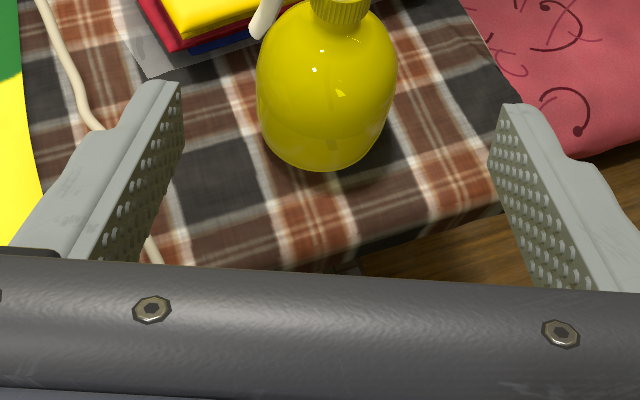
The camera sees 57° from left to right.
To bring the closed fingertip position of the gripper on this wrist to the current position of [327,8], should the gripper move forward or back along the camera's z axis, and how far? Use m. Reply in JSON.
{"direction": "forward", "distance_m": 0.123}

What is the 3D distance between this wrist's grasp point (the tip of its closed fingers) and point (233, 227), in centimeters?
22.0

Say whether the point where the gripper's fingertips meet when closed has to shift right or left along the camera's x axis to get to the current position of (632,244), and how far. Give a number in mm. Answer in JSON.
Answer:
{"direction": "right", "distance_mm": 53}

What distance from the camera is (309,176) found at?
0.392 m

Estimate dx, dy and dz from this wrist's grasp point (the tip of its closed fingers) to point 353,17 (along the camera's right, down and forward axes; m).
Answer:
(0.011, -0.069, 0.127)

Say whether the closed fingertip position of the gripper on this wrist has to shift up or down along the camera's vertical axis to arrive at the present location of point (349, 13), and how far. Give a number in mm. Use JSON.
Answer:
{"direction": "up", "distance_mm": 70}

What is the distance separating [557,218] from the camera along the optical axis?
118mm

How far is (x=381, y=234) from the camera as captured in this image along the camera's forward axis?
15.28 inches

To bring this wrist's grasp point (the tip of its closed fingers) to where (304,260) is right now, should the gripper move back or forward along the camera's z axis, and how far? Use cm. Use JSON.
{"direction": "forward", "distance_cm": 21.5}

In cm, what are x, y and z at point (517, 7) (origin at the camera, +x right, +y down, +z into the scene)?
(28.5, -27.7, 84.5)

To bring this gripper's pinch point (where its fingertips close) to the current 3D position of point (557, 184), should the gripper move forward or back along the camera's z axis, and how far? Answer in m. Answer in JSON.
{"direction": "back", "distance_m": 0.037}

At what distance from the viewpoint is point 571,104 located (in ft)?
2.558

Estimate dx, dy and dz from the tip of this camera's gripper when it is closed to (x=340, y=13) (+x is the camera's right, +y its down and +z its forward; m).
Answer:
(0.005, -0.070, 0.123)

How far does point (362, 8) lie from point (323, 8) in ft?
0.063

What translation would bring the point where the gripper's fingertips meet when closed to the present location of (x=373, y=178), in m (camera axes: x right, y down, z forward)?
(0.031, 0.006, 0.234)

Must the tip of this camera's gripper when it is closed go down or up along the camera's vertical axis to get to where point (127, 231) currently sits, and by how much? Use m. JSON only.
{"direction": "down", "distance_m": 0.027}

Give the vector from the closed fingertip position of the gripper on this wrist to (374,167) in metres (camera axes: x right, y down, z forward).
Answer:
(0.032, -0.001, 0.238)

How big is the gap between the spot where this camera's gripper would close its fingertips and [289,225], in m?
0.217
